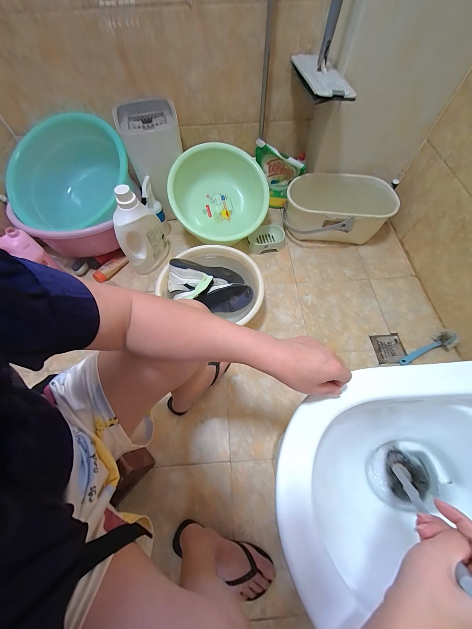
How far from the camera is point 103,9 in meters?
0.538

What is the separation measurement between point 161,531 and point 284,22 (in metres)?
1.449

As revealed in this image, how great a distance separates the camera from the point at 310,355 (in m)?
0.306

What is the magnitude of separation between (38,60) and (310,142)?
0.910 meters

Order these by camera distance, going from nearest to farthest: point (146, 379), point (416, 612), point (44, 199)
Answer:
point (416, 612), point (146, 379), point (44, 199)

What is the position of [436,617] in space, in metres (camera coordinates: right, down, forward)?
(0.169, 0.255, 0.195)

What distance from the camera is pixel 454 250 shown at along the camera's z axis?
2.394 ft

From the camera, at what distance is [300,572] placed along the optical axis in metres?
0.274

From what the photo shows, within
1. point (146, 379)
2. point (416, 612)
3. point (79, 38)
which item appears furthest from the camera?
point (79, 38)

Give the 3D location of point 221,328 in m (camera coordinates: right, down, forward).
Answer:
(-0.019, 0.018, 0.298)

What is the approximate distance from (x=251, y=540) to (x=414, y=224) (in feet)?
3.679

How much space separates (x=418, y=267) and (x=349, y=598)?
0.961 meters

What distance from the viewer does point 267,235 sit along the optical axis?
100.7cm

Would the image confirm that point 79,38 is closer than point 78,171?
Yes

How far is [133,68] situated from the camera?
712 millimetres

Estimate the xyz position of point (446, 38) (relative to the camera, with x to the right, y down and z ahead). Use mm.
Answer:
(565, -742, 622)

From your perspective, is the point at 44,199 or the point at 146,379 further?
the point at 44,199

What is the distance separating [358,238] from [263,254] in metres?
0.388

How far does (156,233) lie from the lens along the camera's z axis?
869 mm

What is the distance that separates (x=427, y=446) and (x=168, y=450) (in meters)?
0.625

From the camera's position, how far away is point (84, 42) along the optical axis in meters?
0.682

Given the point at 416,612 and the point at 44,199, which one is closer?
the point at 416,612

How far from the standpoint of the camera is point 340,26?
0.641 meters
